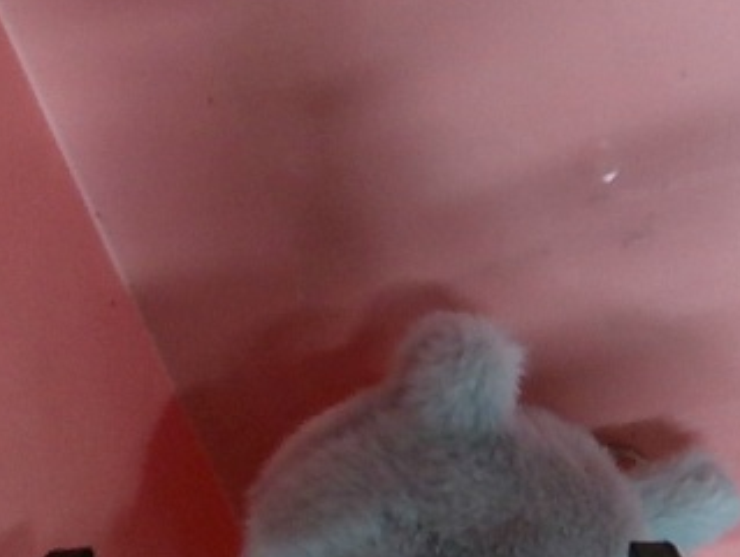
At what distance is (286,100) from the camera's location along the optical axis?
7.15 inches

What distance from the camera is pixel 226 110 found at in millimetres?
184

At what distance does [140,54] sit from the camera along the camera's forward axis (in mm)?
180

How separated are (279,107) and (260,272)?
0.130 ft

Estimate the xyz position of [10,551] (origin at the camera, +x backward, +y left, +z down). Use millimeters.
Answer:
(-168, 65, 49)

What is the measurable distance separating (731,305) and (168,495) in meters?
0.139

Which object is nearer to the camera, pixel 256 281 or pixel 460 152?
pixel 460 152

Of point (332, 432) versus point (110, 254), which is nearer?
point (332, 432)

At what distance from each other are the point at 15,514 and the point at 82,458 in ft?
0.075

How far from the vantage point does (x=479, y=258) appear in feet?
0.643

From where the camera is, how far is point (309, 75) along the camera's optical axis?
178mm

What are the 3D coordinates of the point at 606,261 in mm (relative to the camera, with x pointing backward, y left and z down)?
(-193, -52, -4)

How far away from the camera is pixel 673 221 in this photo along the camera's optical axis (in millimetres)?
187

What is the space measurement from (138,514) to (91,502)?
0.017m

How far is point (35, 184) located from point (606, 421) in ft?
0.457

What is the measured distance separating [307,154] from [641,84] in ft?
0.227

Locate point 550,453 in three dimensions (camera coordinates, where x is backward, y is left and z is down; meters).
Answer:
(-0.182, -0.037, 0.035)

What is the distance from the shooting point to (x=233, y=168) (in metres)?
0.191

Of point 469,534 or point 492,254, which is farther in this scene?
point 492,254

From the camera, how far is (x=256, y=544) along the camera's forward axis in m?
0.179

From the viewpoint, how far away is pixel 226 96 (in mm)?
183
